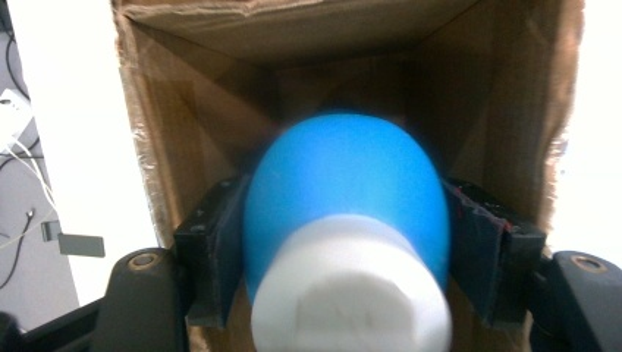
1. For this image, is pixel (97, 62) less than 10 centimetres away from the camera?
no
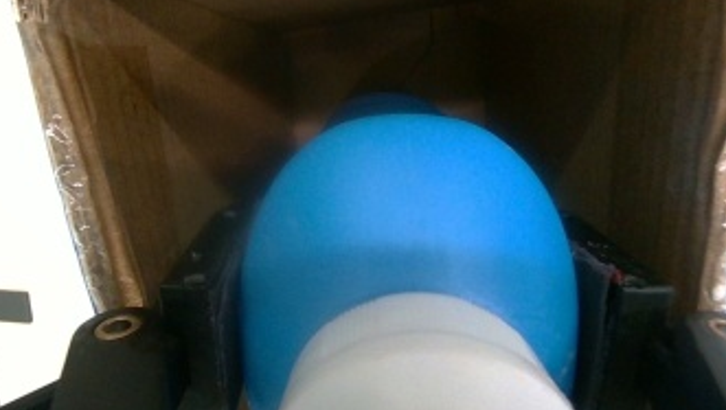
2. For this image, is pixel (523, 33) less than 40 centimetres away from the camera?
yes
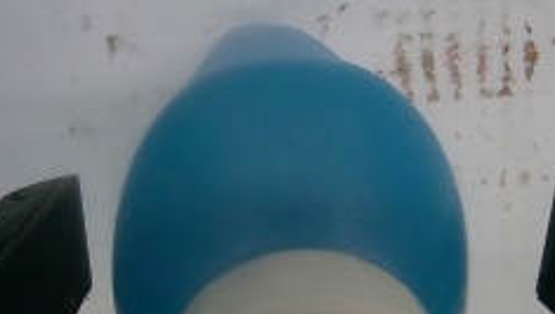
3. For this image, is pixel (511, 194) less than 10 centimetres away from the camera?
no
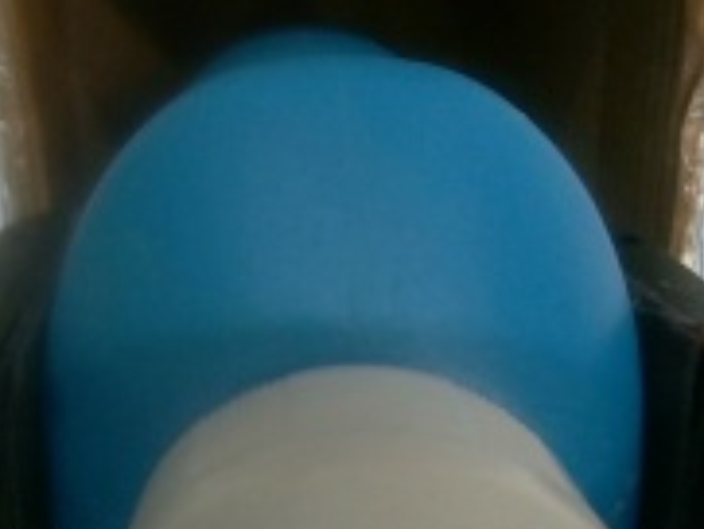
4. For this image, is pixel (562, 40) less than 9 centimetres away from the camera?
no
